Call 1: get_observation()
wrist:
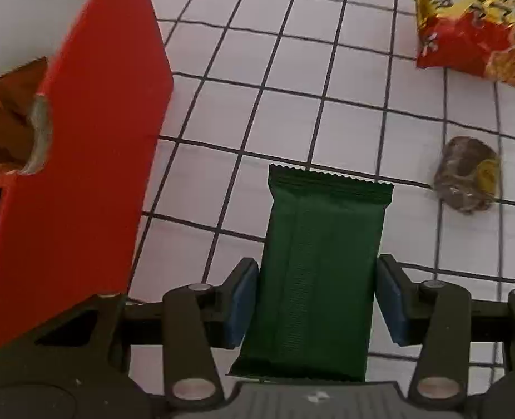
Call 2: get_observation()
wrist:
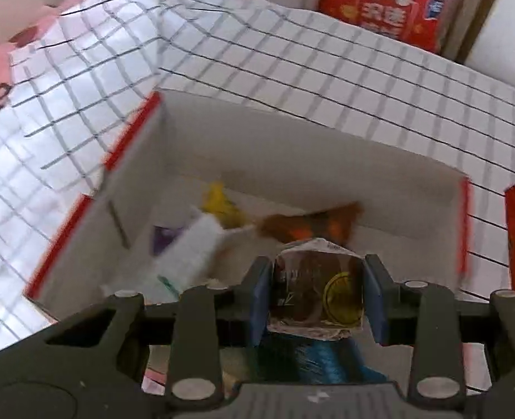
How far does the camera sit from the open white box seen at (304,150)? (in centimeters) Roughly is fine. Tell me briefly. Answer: About 35 centimeters from the camera.
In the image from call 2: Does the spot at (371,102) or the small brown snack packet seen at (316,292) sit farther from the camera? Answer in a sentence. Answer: It would be the spot at (371,102).
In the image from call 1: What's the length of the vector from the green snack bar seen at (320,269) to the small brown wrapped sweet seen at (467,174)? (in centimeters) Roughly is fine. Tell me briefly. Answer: Approximately 11 centimeters.
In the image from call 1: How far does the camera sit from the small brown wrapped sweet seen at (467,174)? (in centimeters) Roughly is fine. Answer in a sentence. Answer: It's roughly 19 centimeters from the lens.
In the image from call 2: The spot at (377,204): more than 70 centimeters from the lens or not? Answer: No
